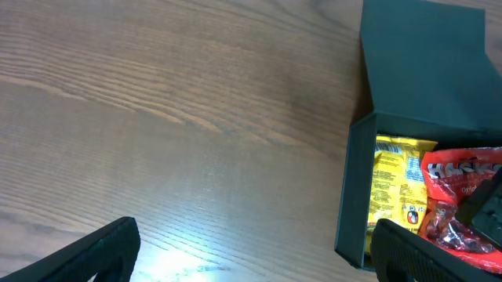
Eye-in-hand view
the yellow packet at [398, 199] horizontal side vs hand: right
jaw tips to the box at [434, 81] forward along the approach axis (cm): 28.0
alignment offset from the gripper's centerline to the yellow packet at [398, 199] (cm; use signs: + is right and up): [19.0, -14.2]
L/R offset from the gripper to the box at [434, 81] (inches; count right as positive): 9.9
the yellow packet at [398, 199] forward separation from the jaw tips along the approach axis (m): 0.194
